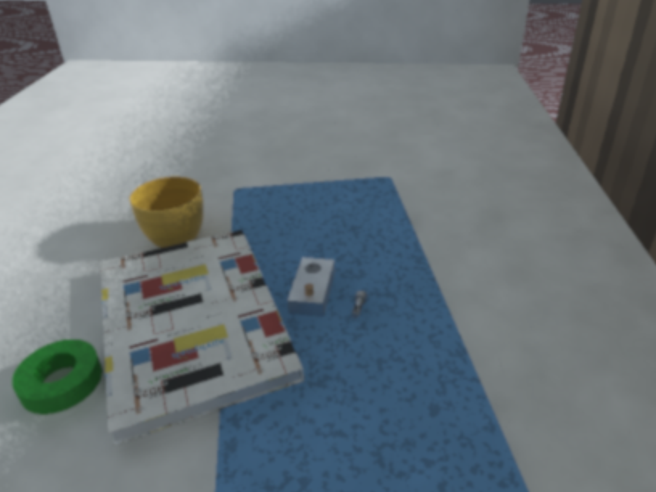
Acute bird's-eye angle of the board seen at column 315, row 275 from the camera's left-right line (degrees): 80
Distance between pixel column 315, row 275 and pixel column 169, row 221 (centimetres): 18
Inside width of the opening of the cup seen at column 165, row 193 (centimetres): 8
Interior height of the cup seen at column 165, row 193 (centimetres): 6
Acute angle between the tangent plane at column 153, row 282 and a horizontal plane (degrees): 0
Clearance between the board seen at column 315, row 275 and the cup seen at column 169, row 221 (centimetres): 14
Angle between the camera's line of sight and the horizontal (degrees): 37
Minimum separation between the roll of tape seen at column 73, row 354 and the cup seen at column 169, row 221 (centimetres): 15
